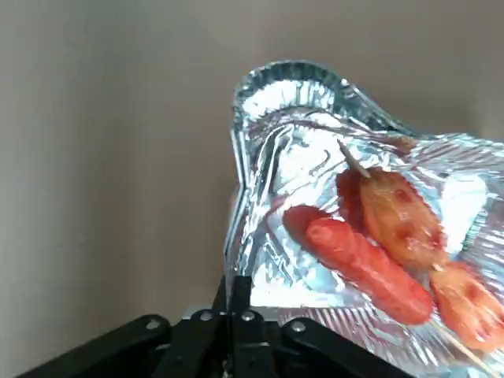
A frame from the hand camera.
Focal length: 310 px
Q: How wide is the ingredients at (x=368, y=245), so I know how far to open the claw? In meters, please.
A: Around 0.024 meters.
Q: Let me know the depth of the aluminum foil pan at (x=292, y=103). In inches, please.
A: Around 6.6 inches.
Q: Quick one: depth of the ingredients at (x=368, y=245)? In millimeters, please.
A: Around 160 millimeters.
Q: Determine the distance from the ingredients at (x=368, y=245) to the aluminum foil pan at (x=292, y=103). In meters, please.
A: Around 0.086 meters.
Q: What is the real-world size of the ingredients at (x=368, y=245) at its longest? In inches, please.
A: Around 3.1 inches.
